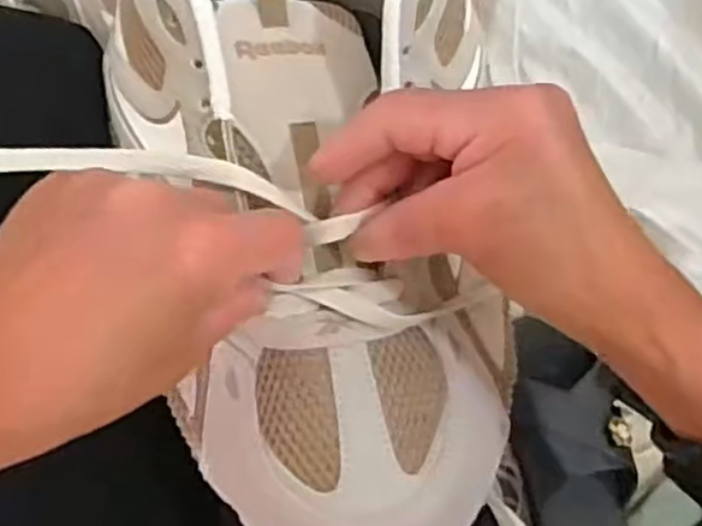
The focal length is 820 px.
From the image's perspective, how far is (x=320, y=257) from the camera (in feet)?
0.983

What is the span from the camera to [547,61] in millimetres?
661

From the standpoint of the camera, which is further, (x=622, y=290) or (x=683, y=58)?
(x=683, y=58)

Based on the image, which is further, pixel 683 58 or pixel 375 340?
pixel 683 58

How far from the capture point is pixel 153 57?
0.286m

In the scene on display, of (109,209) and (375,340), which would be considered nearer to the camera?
(109,209)

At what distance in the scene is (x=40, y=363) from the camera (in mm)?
208

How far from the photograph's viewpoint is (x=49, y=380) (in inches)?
8.24

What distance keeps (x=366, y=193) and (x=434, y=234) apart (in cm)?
3.5

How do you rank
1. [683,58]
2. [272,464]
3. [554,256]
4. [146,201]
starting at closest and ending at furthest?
[146,201], [554,256], [272,464], [683,58]

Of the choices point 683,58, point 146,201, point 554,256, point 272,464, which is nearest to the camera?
point 146,201

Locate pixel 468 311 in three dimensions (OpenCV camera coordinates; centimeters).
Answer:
(4.6, 1.9, 33.0)

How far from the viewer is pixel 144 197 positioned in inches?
8.60

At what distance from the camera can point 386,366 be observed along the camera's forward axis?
0.983 ft

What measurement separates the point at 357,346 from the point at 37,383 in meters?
0.120

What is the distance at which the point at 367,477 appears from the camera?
29.0 cm

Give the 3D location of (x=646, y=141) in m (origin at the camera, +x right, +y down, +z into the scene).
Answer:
(0.235, -0.099, 0.660)

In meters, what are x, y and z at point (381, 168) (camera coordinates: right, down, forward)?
(0.010, -0.033, 0.281)

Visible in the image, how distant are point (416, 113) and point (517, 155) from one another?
0.112 ft

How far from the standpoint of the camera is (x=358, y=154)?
0.887ft

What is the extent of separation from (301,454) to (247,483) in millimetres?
28

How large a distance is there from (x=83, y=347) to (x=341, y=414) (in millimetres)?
107

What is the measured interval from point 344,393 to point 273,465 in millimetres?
36
